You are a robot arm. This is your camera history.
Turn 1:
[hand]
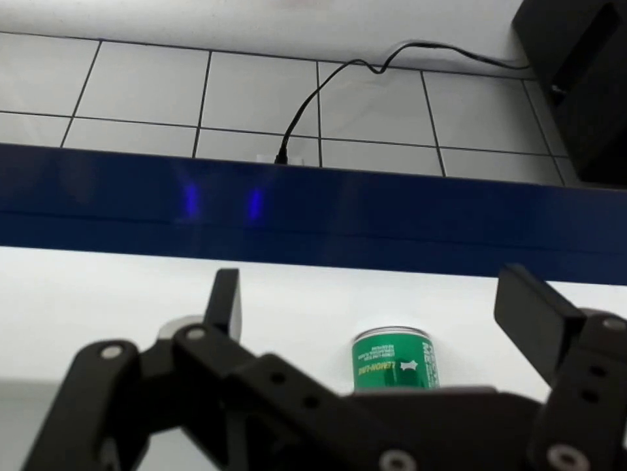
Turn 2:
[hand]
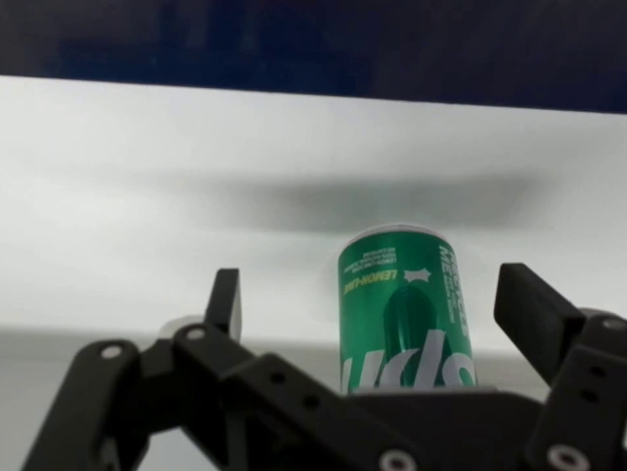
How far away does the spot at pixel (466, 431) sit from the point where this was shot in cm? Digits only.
8.7

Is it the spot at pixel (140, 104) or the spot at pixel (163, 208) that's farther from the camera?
spot at pixel (163, 208)

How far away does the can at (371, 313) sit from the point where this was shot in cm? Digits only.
21.6

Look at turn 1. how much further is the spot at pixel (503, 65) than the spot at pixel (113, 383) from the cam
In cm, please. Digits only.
84.3

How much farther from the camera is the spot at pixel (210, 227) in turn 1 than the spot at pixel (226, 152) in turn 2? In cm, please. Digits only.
8.3

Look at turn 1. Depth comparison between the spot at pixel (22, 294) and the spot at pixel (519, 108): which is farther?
spot at pixel (519, 108)

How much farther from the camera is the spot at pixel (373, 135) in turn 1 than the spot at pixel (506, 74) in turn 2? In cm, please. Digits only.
65.7

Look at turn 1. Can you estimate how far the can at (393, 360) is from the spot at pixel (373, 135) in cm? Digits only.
55.8

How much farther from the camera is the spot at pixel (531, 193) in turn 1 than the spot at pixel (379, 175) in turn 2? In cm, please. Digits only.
12.2

